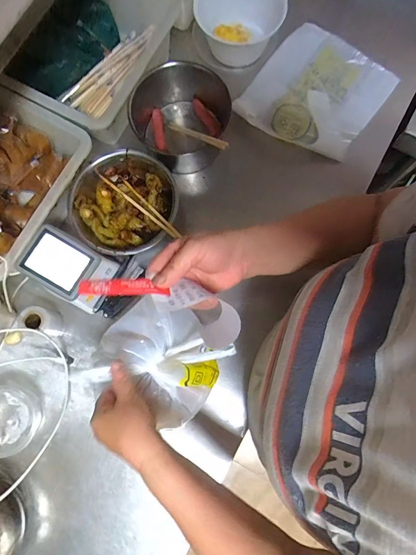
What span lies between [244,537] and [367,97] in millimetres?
750

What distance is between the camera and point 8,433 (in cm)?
55.5

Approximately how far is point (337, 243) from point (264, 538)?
331 mm

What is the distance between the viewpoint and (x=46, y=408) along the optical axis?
59.5 centimetres

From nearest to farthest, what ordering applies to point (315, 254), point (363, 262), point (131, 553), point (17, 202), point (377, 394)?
point (377, 394)
point (363, 262)
point (315, 254)
point (131, 553)
point (17, 202)

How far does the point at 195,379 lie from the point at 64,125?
1.477 ft

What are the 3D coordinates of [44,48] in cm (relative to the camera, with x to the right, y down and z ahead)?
(-27.2, -38.1, 58.5)

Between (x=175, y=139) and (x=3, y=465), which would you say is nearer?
(x=3, y=465)

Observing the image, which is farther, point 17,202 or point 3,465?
point 17,202

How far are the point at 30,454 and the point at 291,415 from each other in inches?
18.49

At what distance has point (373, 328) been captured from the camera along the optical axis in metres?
0.296

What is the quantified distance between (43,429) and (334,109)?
2.613 ft

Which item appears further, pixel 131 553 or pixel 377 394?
pixel 131 553

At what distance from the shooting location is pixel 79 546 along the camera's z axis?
1.815ft

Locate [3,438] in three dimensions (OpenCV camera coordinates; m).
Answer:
(-0.321, 0.253, 0.551)

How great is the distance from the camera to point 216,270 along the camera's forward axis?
0.381m

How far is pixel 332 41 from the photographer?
0.707 m

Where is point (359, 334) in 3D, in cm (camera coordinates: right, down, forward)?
(13.2, 4.9, 30.5)

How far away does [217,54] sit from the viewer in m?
0.708

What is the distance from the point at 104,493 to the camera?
1.883 ft

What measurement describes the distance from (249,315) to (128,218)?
10.81 inches

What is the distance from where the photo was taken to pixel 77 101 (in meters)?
0.687

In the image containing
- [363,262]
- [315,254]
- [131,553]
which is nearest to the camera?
[363,262]
